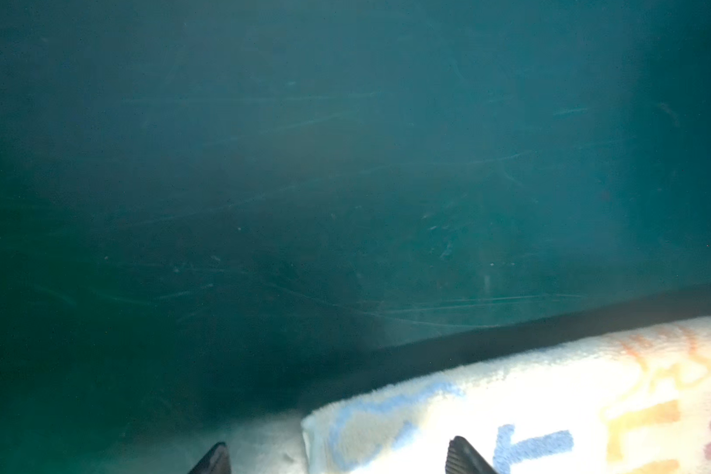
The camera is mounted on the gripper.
Input: How much more must the gripper move forward for its fingers to be level with the towel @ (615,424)?
(a) 8 mm
(b) 51 mm
(c) 14 mm
(d) 27 mm
Output: d
Input: Operator check: the towel left or right of TCP?
(a) right
(b) left
Output: a
